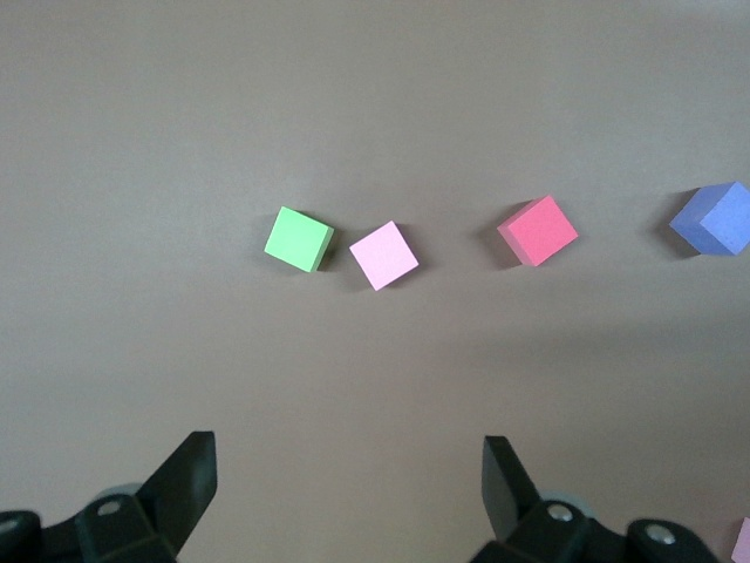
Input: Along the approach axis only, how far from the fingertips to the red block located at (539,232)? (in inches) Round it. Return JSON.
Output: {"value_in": 15}
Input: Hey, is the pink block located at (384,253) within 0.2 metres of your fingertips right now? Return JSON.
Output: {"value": false}
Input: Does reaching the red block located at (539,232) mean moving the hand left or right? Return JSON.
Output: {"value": "right"}
